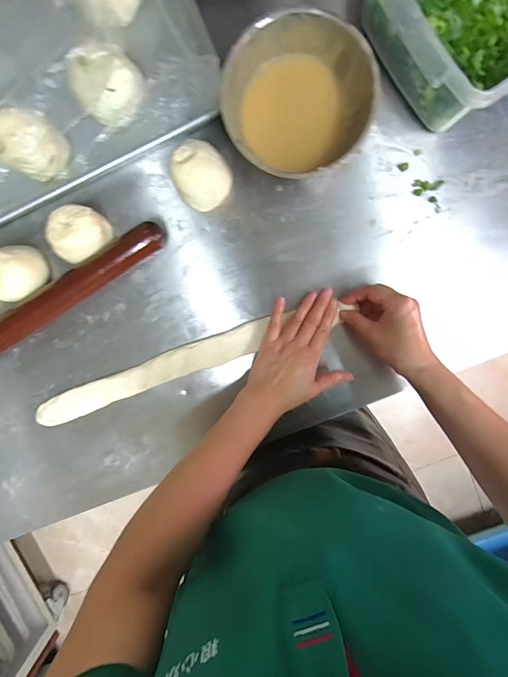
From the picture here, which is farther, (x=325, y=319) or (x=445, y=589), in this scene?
(x=325, y=319)

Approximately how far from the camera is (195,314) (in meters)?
0.465

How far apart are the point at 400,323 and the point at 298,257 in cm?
16.0

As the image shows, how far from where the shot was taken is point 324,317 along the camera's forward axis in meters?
0.431

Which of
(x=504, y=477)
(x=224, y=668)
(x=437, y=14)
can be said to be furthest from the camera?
(x=437, y=14)

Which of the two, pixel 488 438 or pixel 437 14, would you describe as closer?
pixel 488 438

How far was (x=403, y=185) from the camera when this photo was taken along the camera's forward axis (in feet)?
1.458

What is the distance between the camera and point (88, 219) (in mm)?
412

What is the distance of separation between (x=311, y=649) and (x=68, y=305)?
458 mm

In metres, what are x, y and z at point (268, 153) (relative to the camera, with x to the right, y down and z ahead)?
(0.019, -0.244, 0.442)

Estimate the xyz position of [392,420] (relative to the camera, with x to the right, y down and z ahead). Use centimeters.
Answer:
(57.0, 34.0, 135.5)

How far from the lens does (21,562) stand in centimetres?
132.1

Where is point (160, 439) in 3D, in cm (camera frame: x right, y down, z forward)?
(-14.0, 15.2, 49.4)

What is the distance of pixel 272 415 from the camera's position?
39.9 centimetres

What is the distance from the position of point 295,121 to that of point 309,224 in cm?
12.6

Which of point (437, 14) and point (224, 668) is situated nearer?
point (224, 668)

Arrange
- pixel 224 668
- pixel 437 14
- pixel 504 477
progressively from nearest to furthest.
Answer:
pixel 224 668 < pixel 504 477 < pixel 437 14

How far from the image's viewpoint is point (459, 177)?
43.7 centimetres

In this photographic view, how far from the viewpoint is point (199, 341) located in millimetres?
455

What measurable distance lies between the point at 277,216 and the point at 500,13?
0.340 metres

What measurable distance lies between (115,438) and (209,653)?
356mm

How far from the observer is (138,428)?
0.487 meters

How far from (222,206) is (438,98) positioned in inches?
11.17
